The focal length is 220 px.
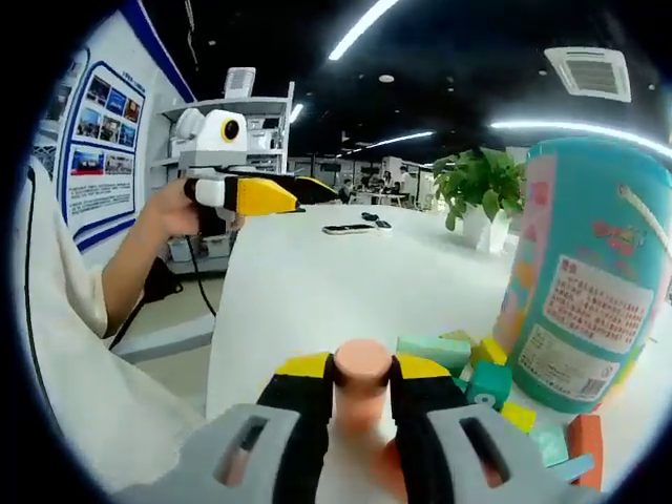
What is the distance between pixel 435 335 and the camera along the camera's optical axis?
8.42 inches

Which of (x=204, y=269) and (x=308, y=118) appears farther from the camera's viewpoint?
(x=308, y=118)

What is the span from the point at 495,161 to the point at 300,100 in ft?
14.061

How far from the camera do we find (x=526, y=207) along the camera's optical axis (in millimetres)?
162

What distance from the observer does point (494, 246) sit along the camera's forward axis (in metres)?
0.555

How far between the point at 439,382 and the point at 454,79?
357.2 centimetres

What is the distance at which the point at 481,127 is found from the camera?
138.50 inches

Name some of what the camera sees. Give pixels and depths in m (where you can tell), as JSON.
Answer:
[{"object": "green block", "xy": [446, 351], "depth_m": 0.149}, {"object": "orange block", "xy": [583, 437]}, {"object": "upright pink cylinder", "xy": [363, 357], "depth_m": 0.104}, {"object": "bucket", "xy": [588, 293]}, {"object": "teal block", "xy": [488, 383], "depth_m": 0.109}]

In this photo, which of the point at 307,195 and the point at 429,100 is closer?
the point at 307,195

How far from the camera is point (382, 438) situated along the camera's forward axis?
0.104 metres

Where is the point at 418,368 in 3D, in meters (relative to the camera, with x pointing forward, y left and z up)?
(0.090, -0.030, -0.052)

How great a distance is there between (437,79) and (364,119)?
7.603 feet

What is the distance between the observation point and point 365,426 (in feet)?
0.347

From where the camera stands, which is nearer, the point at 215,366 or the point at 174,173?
the point at 215,366

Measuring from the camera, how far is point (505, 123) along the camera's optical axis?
9.332ft

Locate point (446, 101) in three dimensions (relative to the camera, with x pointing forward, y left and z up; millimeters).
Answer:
(2868, -1614, 2695)

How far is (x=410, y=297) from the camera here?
0.968 ft

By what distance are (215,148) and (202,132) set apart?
2.4 centimetres
